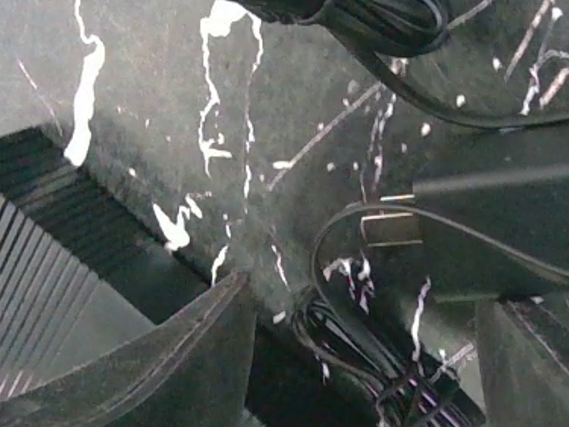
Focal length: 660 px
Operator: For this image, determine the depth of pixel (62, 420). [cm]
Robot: 7.1 centimeters
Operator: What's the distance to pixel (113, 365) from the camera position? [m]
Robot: 0.095 meters
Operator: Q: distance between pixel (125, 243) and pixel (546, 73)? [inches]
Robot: 4.6 inches
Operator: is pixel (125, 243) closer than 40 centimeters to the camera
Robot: Yes
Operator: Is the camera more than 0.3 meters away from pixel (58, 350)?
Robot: No
